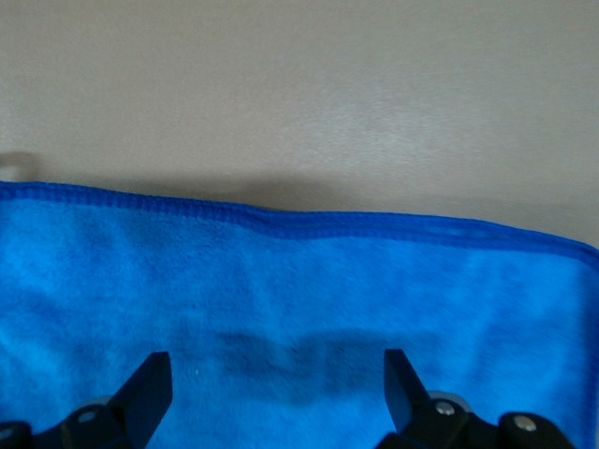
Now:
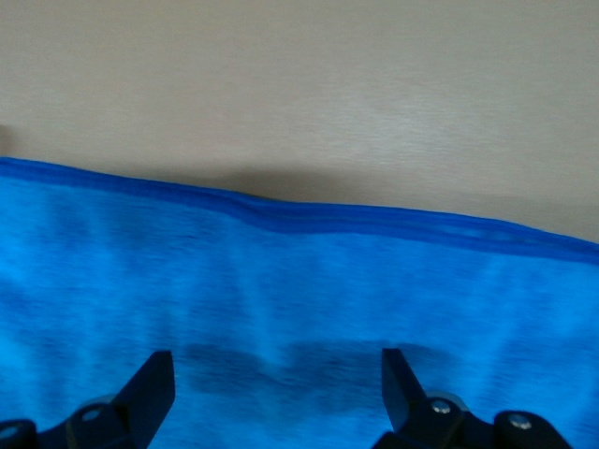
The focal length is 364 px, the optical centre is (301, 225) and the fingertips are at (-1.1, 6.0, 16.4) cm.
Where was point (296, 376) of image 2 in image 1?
[305, 366]
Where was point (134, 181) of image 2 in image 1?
[153, 198]
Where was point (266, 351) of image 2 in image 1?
[277, 345]
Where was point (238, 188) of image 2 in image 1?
[247, 201]
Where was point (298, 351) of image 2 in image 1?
[306, 343]
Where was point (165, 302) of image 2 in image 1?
[184, 306]
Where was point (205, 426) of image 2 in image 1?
[223, 416]
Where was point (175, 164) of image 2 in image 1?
[189, 181]
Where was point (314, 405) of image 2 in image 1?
[322, 391]
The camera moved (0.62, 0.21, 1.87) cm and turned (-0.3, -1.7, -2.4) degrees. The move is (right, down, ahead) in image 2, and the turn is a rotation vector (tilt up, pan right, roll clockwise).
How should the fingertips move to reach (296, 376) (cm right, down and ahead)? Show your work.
Match in image 1: (305, 366)
Lens distortion: small
With the camera's turn undone = (305, 366) rotated by (0.3, 1.7, 2.4) degrees = (310, 364)
Disparity in x = 310 − 296 = 14 px
Pixels from centre = 310 − 301 = 9 px
Depth = (focal length × move right − pixels from centre × move ahead) / disparity = (364 × 0.62 − 9 × 1.87) / 14 = (225.68 − 16.83) / 14 = 208.85 / 14 = 14.9 cm
Right of the camera = (x − centre x) × depth / focal length = (296 − 301) × 14.9 / 364 = -0.2 cm
Down from the camera = (y − centre y) × depth / focal length = (376 − 225) × 14.9 / 364 = 6.2 cm
Offset = (right, down, depth) − fingertips = (-0.2, 6.2, 14.9) − (-1.1, 6.0, 16.4) = (0.9, 0.2, -1.5) cm
Is that point where the fingertips would close? yes
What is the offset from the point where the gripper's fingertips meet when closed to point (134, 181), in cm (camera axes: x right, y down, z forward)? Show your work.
Match in image 1: (153, 198)
Lens distortion: small
With the camera's turn undone = (153, 198) rotated by (0.3, 1.7, 2.4) degrees = (167, 191)
Disparity in x = 167 − 134 = 33 px
Pixels from centre = 167 − 301 = -134 px
Depth = (focal length × move right − pixels from centre × move ahead) / disparity = (364 × 0.62 − (-134) × 1.87) / 33 = (225.68 − (-250.58)) / 33 = 476.26 / 33 = 14.4 cm
Right of the camera = (x − centre x) × depth / focal length = (134 − 301) × 14.4 / 364 = -6.6 cm
Down from the camera = (y − centre y) × depth / focal length = (181 − 225) × 14.4 / 364 = -1.7 cm
Offset = (right, down, depth) − fingertips = (-6.6, -1.7, 14.4) − (-1.1, 6.0, 16.4) = (-5.5, -7.7, -2.0) cm
Is that point where the fingertips would close? no
